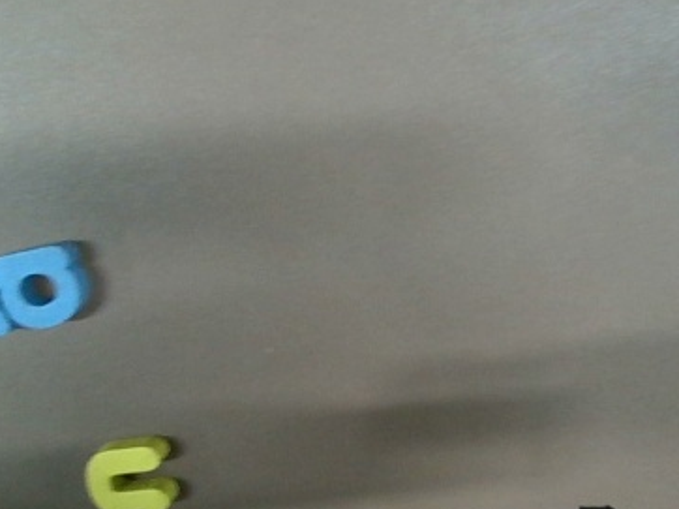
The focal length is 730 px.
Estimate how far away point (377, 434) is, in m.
0.226
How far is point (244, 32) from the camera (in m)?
0.201
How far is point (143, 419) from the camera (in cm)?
22.7
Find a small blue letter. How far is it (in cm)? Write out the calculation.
Pixel: (36, 288)
Endpoints: (19, 251), (38, 328)
Apparent span = √((38 - 19)² + (328 - 251)²) = 79 px
Actual span ≈ 2.3 cm
Distance from the camera = focal length · actual span / apparent span = 730 · 2.3 / 79 = 21.3 cm
